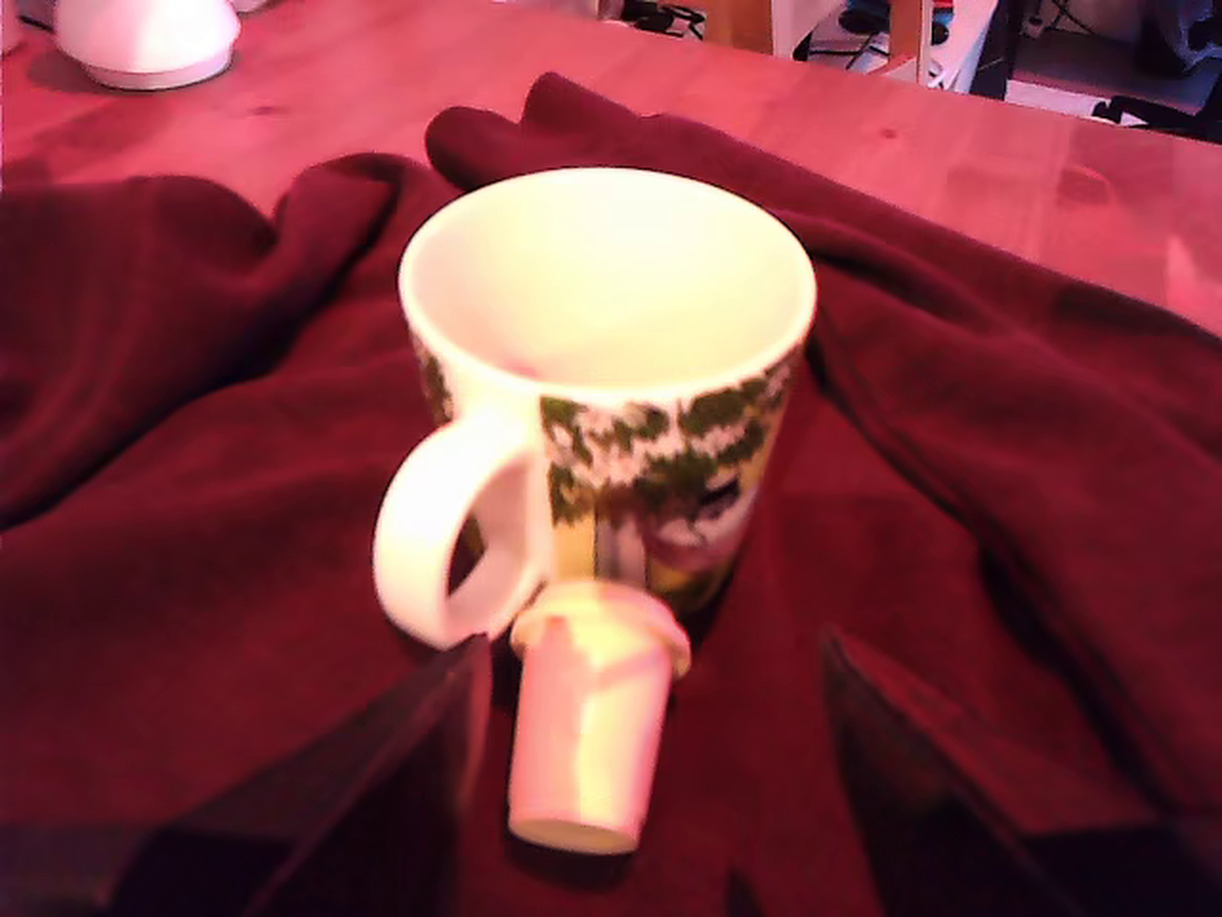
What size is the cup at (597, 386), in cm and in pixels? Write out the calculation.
Physical size ≈ 9.5 cm
Edge pixels: (579, 579), (618, 168)
Size in the image = √((618 − 579)² + (579 − 168)²) = 413 px
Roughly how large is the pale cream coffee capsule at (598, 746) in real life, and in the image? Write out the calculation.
Physical size ≈ 5.0 cm
Edge pixels: (596, 853), (603, 582)
Size in the image = √((603 − 596)² + (853 − 582)²) = 271 px
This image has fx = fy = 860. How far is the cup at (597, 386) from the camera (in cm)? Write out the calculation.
Distance from the camera = focal length × physical size ÷ size in the image = 860 × 9.5 ÷ 413 = 19.8 cm
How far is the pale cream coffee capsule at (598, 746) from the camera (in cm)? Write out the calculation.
Distance from the camera = focal length × physical size ÷ size in the image = 860 × 5.0 ÷ 271 = 15.9 cm
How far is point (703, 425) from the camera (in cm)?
15.3
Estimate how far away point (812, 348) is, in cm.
26.6
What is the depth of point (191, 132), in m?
0.393
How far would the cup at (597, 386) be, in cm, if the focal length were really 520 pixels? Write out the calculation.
Distance from the camera = focal length × physical size ÷ size in the image = 520 × 9.5 ÷ 413 = 12.0 cm
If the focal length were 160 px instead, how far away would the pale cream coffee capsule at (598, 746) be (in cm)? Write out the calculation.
Distance from the camera = focal length × physical size ÷ size in the image = 160 × 5.0 ÷ 271 = 3.0 cm
